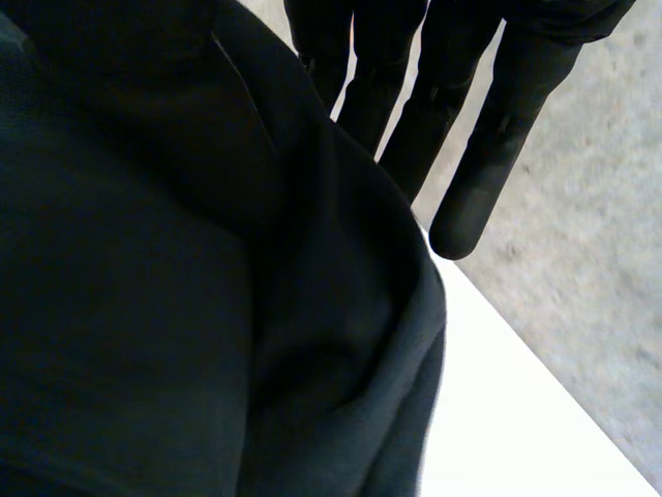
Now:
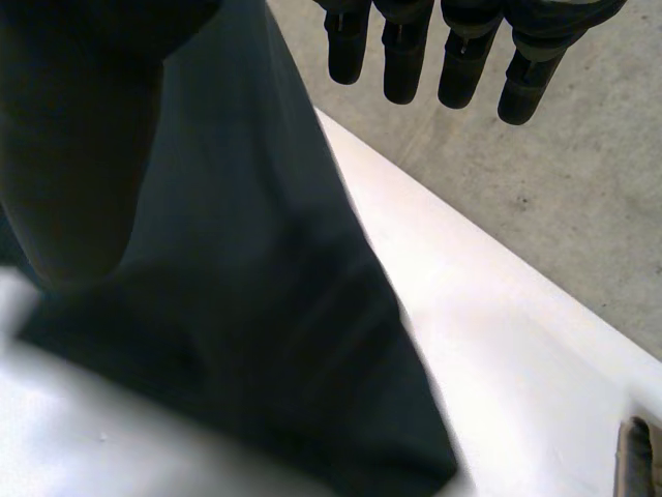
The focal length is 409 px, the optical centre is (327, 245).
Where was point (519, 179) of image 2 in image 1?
[512, 228]
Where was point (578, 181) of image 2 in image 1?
[574, 244]
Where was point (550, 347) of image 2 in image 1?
[519, 429]
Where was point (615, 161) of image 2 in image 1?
[618, 230]
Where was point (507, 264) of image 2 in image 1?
[483, 319]
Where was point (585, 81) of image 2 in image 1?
[604, 139]
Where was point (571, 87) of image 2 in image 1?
[588, 142]
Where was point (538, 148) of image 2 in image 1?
[539, 199]
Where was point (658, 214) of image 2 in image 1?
[650, 297]
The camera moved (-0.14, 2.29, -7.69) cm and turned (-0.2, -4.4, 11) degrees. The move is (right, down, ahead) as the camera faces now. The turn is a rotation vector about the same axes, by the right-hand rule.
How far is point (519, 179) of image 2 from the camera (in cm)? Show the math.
Match in image 1: (512, 228)
Lens distortion: small
With the camera's turn undone = (512, 228) rotated by (0.2, 4.4, -11) degrees = (544, 186)
Shift in x = 544 - 519 = 25 px
Pixels from centre = 544 - 327 = 217 px
Depth = (focal length * move right - pixels from centre * move ahead) / shift = (409 * (-0.14) - 217 * (-7.69)) / 25 = (-57.26 - (-1668.73)) / 25 = 1611.47 / 25 = 64.5 cm
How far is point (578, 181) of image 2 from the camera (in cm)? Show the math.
Match in image 1: (574, 244)
Lens distortion: small
With the camera's turn undone = (574, 244) rotated by (0.2, 4.4, -11) degrees = (614, 190)
Shift in x = 614 - 578 = 36 px
Pixels from centre = 614 - 327 = 287 px
Depth = (focal length * move right - pixels from centre * move ahead) / shift = (409 * (-0.14) - 287 * (-7.69)) / 36 = (-57.26 - (-2207.03)) / 36 = 2149.77 / 36 = 59.7 cm
